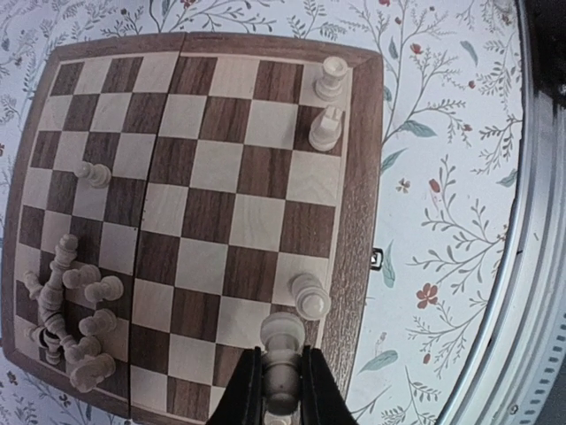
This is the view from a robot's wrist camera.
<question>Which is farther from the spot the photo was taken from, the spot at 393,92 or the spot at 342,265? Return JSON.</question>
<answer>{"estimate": "spot at 393,92"}</answer>
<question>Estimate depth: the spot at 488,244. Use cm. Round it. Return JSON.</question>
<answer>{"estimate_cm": 19}</answer>
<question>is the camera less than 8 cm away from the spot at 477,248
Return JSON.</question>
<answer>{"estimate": false}</answer>
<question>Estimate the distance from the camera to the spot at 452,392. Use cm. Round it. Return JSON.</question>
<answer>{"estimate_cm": 18}</answer>
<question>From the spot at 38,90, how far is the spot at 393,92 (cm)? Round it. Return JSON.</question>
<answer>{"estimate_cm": 30}</answer>
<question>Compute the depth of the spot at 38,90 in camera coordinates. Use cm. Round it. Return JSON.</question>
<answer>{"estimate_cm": 19}</answer>
